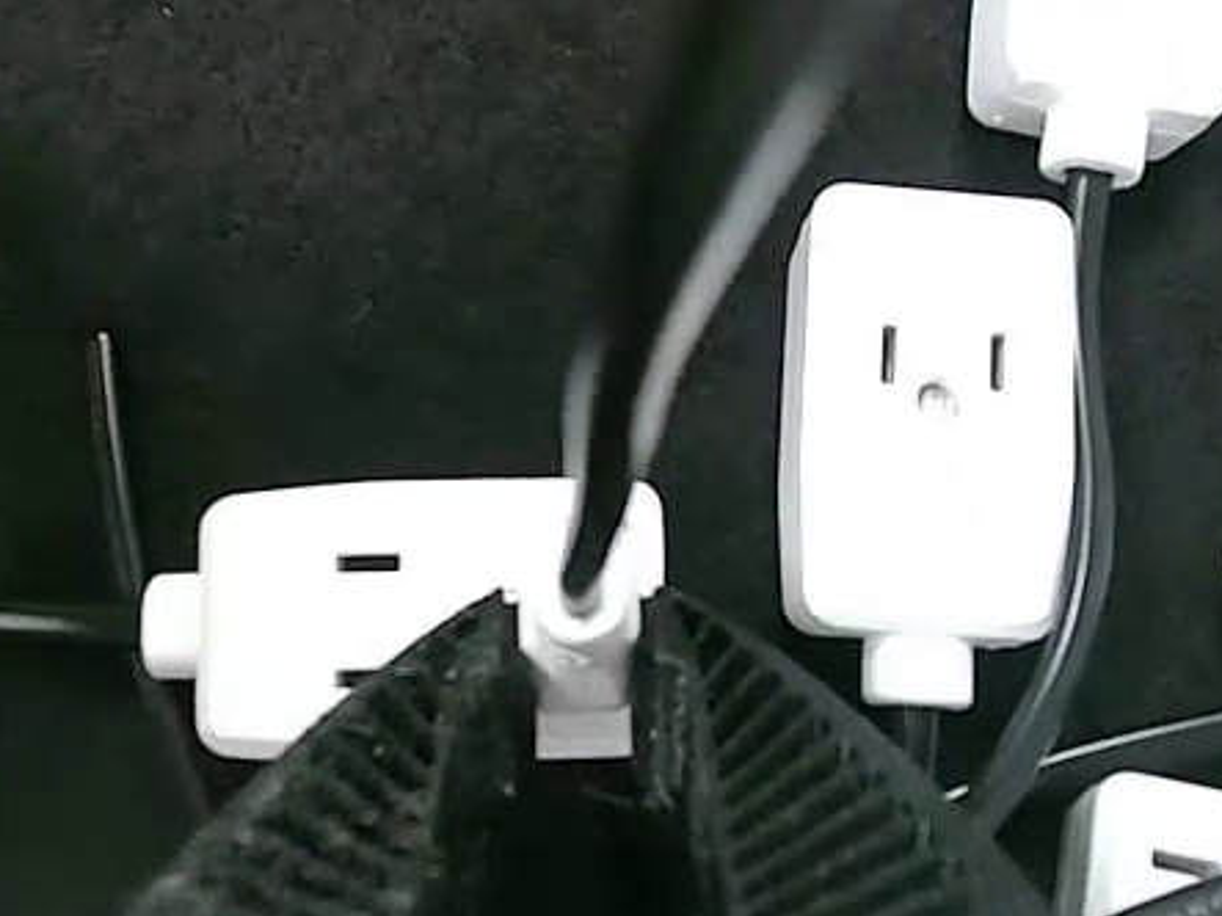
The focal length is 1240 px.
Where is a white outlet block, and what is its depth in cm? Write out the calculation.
Pixel: (324, 580)
Endpoints: (170, 678), (479, 480)
Apparent size = sqrt((479 - 170)^2 + (678 - 480)^2) = 367 px
Physical size ≈ 3.8 cm
Depth = focal length * physical size / apparent size = 1240 * 3.8 / 367 = 12.8 cm
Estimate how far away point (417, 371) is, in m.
0.139
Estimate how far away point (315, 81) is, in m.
0.142
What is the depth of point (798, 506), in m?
0.125
